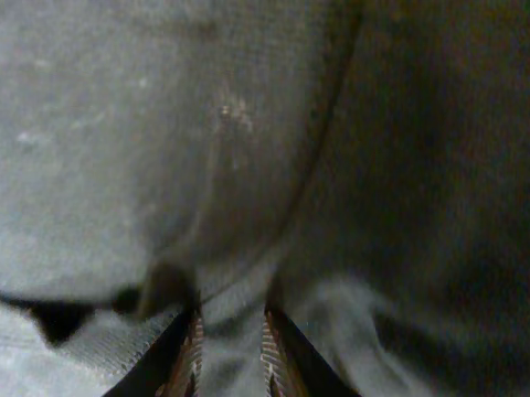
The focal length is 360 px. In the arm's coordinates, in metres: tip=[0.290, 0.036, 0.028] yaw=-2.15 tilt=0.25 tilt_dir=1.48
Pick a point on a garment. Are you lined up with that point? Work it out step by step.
Garment: pixel (99, 147)
Where the gripper would land: (232, 320)
Gap right in the picture: about -0.037 m
Gap up in the picture: about 0.042 m
Picture right, in the arm's axes = (cos(yaw), sin(yaw)) = (cos(-2.15), sin(-2.15)) = (-0.547, -0.837)
Picture up, in the arm's axes = (-sin(yaw), cos(yaw)) = (0.837, -0.547)
Move = gap right * picture right + gap up * picture up = -0.037 * (-0.547, -0.837) + 0.042 * (0.837, -0.547) = (0.055, 0.008) m
Target = tip + move = (0.290, 0.036) + (0.055, 0.008) = (0.345, 0.044) m
Length of the move = sqrt(0.055^2 + 0.008^2) = 0.056 m
Lined up (within 0.02 m)? 0.056 >= 0.02, so no
